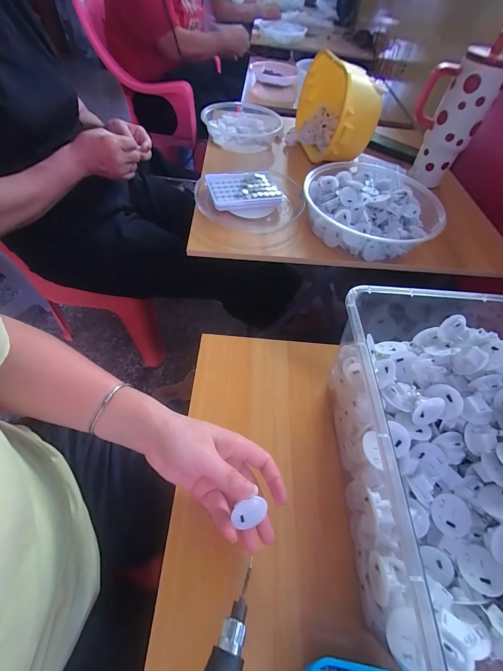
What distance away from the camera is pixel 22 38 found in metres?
0.65

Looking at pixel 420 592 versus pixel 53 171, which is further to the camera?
pixel 53 171

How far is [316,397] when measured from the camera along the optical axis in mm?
375

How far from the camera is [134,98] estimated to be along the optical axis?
4.399 ft

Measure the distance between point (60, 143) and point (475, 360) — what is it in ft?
2.53

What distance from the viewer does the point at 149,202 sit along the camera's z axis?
790mm

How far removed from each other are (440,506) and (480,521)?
0.119ft

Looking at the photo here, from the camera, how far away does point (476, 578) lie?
9.53 inches

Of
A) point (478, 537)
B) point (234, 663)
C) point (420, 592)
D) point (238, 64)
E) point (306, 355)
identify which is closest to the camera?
point (234, 663)

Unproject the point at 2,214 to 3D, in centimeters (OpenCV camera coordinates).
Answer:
(-47.0, -22.9, 55.1)

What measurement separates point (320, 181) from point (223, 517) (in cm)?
56.5

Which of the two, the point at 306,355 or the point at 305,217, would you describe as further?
the point at 305,217

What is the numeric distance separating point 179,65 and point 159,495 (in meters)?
1.65

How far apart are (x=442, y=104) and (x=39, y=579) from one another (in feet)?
3.48

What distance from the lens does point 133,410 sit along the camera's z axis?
277mm

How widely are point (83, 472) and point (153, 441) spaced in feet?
0.56

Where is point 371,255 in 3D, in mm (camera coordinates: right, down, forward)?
(211, -140, 510)

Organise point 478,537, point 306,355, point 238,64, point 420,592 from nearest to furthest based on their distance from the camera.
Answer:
point 420,592, point 478,537, point 306,355, point 238,64

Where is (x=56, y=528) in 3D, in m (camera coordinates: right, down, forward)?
(-0.181, 0.179, 0.270)

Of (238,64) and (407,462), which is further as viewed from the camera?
(238,64)

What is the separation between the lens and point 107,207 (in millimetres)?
646

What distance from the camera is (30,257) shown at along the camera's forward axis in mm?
641

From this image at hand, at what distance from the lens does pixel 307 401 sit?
37.2 cm
